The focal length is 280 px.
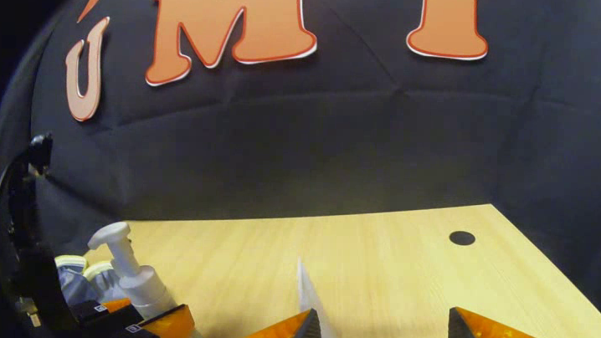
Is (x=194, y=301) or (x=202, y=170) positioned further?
(x=202, y=170)

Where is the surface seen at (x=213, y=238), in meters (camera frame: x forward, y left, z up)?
(0.604, 0.216, -0.174)

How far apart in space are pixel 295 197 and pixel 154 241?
40.9 cm

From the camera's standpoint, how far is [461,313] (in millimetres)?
104

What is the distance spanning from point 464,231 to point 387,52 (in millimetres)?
433

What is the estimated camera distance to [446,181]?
1.761ft

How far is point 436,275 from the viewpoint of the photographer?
363 millimetres

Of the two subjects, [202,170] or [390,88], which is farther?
[202,170]

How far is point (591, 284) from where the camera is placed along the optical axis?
1.082ft

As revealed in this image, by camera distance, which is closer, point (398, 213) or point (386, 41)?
point (386, 41)

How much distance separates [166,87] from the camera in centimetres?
49.9

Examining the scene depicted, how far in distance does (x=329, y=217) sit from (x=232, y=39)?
0.483 m

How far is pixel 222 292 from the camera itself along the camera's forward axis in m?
0.412

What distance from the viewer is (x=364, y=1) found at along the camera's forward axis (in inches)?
15.10

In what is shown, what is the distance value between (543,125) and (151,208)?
3.392 ft

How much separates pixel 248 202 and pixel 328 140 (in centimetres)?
25.9

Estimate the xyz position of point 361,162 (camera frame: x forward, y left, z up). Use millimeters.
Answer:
(544, -123, 15)

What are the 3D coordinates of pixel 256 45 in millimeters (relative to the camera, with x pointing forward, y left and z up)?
(443, 95, 251)

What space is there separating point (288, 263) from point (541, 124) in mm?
641

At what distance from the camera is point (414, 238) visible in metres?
0.481

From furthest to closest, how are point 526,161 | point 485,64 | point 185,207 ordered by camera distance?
point 185,207
point 526,161
point 485,64

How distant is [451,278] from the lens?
13.72 inches

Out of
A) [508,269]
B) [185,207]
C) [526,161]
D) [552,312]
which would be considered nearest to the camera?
[552,312]
